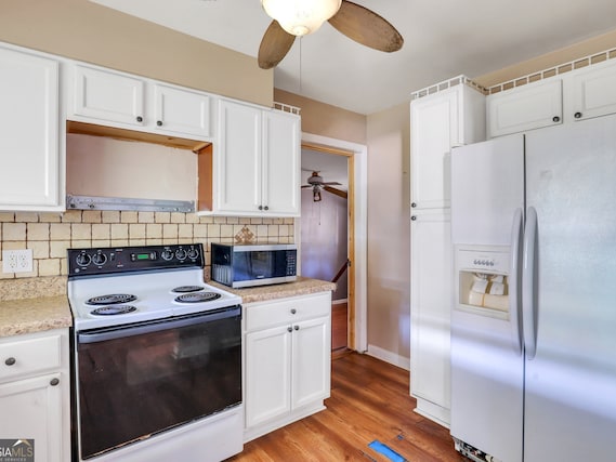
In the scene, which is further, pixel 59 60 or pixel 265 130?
pixel 265 130

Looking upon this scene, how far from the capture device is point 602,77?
6.07 feet

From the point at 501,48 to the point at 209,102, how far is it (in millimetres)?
1989

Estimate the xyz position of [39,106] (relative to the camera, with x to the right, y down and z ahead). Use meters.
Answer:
(-1.30, -0.60, 1.65)

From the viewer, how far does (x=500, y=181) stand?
5.81 feet

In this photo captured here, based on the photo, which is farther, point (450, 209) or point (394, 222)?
point (394, 222)

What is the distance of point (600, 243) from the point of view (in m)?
1.44

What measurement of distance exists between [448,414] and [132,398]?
1909 millimetres

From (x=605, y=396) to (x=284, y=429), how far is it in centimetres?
174

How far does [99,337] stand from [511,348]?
1.96m

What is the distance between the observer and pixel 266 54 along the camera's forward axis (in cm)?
163

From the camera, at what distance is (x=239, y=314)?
1909 mm

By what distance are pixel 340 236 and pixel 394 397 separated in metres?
3.52

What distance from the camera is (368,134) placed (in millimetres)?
3604

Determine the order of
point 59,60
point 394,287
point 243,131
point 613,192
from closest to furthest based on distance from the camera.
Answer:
1. point 613,192
2. point 59,60
3. point 243,131
4. point 394,287

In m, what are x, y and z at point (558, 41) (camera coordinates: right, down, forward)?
(1.62, -1.23, 2.17)

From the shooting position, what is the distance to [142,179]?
7.21ft

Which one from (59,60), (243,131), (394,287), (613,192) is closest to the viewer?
(613,192)

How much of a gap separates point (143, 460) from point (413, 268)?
75.7 inches

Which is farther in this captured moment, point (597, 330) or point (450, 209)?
point (450, 209)

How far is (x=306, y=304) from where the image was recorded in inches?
88.1

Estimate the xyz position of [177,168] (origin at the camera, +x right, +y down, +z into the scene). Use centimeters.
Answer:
(-90, -43, 233)

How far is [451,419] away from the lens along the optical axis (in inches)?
77.4
